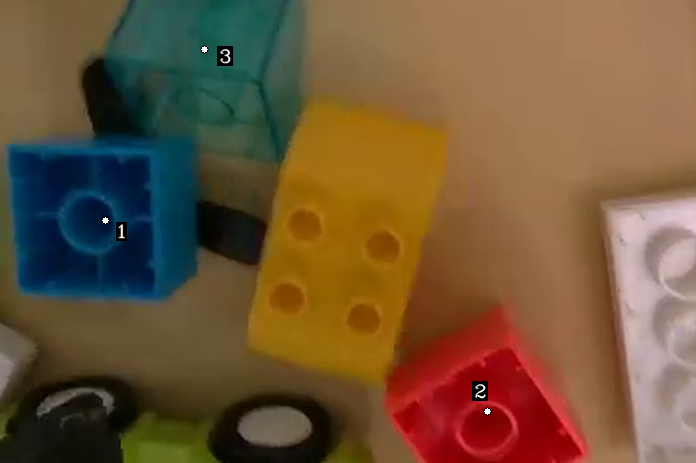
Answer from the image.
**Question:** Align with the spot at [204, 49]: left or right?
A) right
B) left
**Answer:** B

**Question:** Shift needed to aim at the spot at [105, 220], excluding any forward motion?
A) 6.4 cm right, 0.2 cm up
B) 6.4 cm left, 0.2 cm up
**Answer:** B

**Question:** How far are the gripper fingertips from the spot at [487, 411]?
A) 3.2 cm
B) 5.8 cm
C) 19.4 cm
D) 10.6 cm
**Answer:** B

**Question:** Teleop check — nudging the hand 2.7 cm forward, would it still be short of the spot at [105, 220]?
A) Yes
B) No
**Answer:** A

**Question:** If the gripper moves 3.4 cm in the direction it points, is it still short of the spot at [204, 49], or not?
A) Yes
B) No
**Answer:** A

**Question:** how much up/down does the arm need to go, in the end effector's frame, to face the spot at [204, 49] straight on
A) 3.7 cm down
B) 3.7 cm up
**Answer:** B

